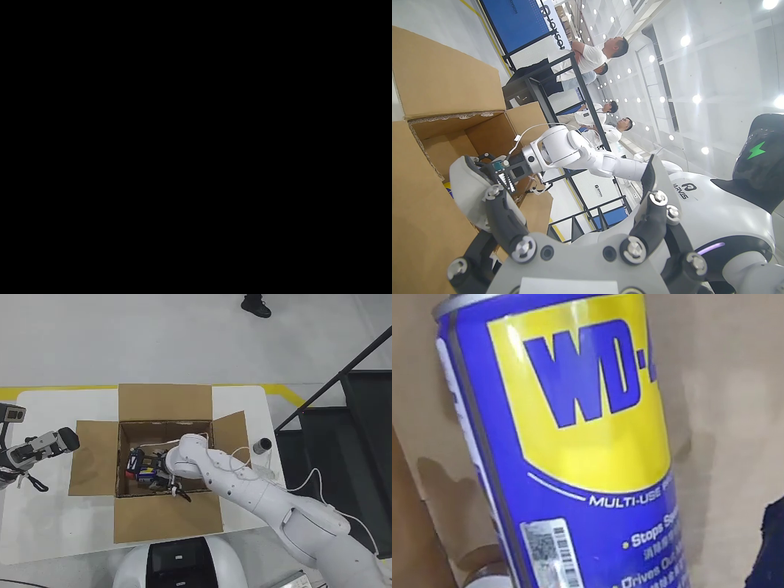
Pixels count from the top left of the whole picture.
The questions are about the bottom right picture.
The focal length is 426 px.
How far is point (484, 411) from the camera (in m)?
0.116
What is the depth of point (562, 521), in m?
0.121
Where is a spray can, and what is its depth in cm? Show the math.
Location: (573, 455)
Edge pixels: (470, 456), (665, 422)
Size in the image = √((665 - 470)² + (456 - 422)²) = 198 px
True size ≈ 5.9 cm
Depth = focal length × true size / size in the image = 426 × 5.9 / 198 = 12.7 cm
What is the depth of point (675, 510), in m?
0.143
